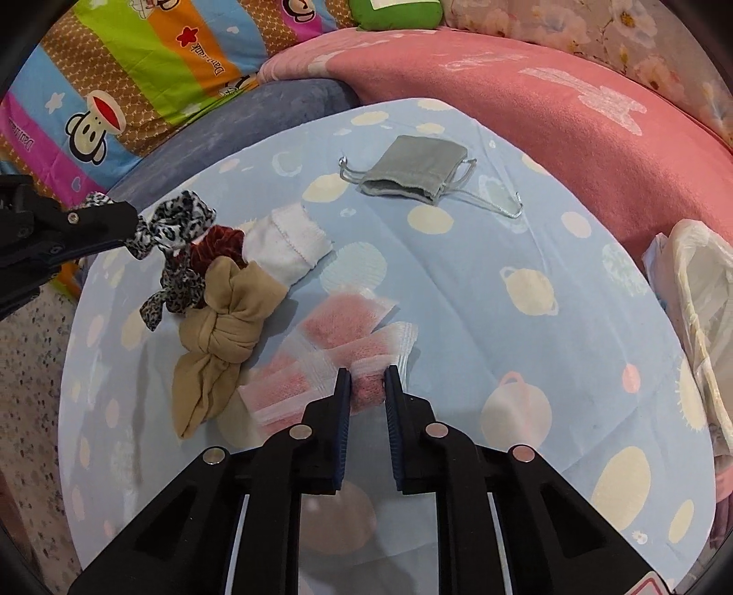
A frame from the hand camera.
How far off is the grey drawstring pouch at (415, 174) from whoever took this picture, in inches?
approx. 8.3 inches
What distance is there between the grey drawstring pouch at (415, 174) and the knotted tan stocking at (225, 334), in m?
approx. 0.184 meters
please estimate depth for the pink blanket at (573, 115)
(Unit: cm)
approx. 22.2 centimeters
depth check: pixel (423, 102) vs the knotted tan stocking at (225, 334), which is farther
pixel (423, 102)
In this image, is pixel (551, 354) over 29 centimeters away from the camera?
nope
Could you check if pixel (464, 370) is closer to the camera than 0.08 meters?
nope
